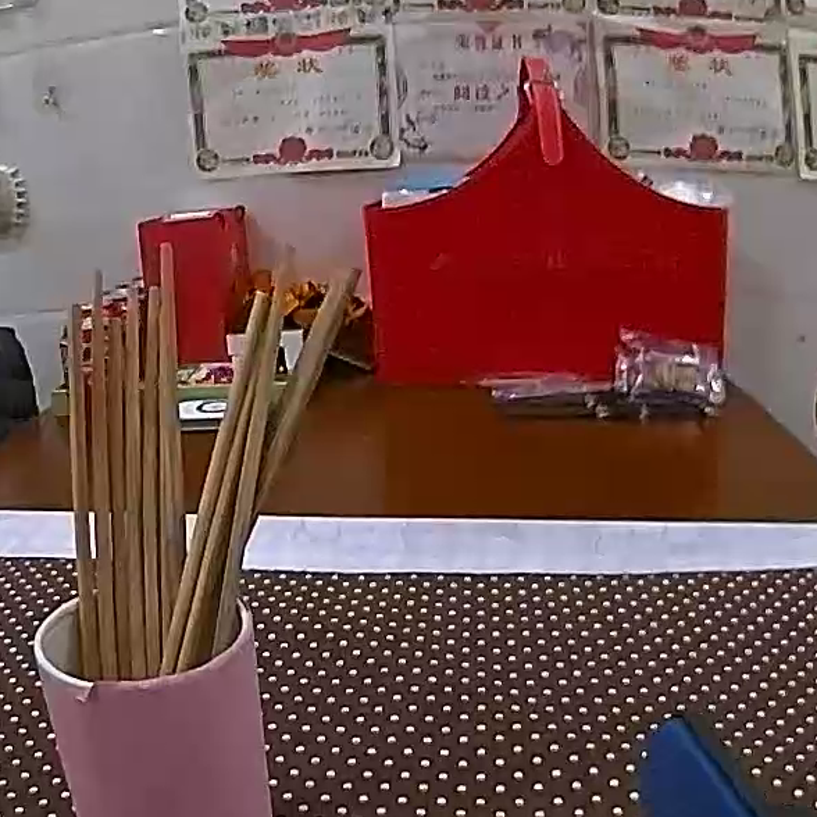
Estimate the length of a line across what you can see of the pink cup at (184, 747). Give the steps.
Real size ≈ 7.7 cm
Edges: (60, 761), (265, 738)
Size in pixels = sqrt((265 - 60)^2 + (761 - 738)^2) = 206 px
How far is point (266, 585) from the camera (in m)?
0.554
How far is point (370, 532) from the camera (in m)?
0.610
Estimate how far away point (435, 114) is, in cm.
103.8
